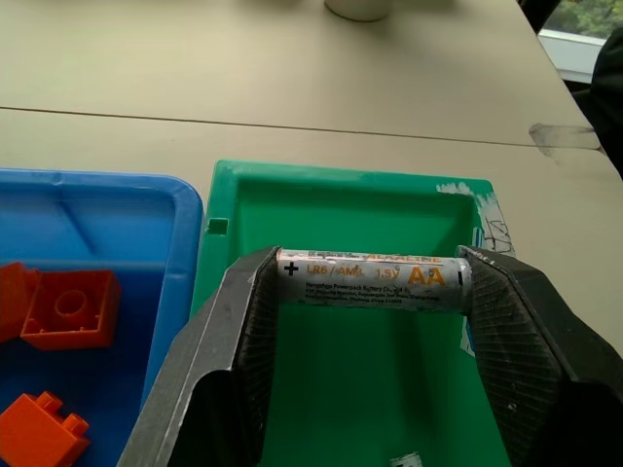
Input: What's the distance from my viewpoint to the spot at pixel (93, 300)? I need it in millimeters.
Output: 180 millimeters.
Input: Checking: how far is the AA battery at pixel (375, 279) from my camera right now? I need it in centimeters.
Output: 9.4 centimeters.
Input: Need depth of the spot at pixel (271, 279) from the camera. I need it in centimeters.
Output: 8.8 centimeters.
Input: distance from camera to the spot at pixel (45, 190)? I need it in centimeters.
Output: 15.6 centimeters.
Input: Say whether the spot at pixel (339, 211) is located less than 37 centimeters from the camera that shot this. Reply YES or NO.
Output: YES.
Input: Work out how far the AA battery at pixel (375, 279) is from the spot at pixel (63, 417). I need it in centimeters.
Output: 15.2 centimeters.
